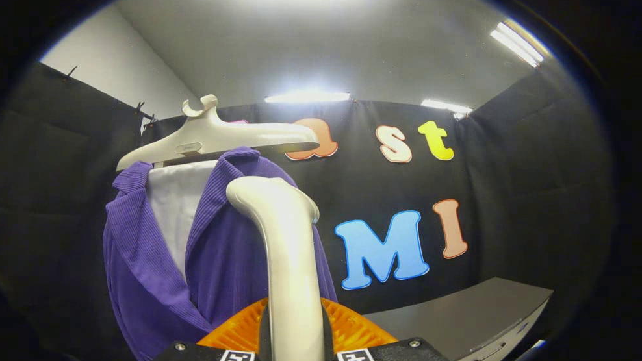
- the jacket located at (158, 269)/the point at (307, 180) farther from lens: the point at (307, 180)
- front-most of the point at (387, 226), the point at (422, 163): the point at (387, 226)
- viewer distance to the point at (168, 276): 18.9 cm
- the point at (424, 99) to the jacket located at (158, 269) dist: 376.7 cm
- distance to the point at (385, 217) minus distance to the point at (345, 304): 16.2 cm
